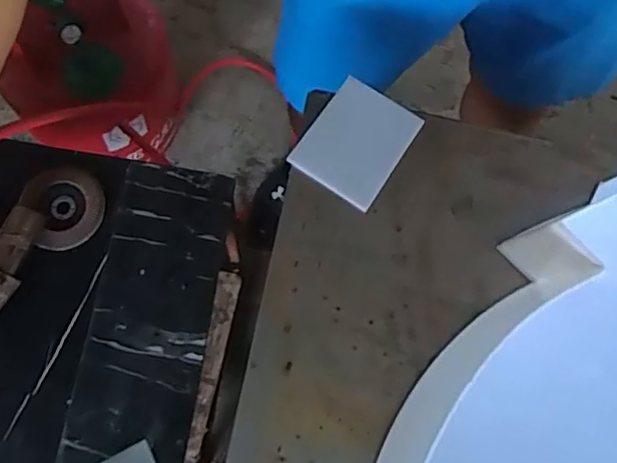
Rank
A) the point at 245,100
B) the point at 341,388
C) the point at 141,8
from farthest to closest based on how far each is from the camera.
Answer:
the point at 245,100
the point at 141,8
the point at 341,388

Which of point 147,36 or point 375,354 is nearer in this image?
point 375,354

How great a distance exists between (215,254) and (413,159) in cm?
25.9

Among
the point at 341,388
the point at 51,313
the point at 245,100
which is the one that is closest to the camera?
the point at 341,388

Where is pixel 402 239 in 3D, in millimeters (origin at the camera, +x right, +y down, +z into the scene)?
(79, 6, 513)

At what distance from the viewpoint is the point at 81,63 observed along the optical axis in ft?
2.571

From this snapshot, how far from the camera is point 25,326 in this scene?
0.632m

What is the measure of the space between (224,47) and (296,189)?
3.191 feet

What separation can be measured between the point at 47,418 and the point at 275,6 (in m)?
1.078

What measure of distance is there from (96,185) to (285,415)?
34.9cm

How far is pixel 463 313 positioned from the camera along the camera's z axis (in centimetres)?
50.1

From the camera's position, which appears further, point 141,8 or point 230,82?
point 230,82

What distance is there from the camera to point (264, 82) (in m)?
1.339

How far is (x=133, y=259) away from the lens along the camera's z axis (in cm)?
65.8

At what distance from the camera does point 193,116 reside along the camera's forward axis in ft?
4.321

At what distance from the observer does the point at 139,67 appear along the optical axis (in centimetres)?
90.6

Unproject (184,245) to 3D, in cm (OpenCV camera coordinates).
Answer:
(-14.1, 1.5, 66.6)

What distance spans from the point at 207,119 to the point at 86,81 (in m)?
0.557

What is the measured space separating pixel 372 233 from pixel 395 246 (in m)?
0.022

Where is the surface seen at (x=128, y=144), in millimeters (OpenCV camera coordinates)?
(-320, -155, 1018)

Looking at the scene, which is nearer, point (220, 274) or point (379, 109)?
point (379, 109)

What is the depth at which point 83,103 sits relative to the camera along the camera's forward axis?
76.2cm

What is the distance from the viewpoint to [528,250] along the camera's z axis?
1.687ft
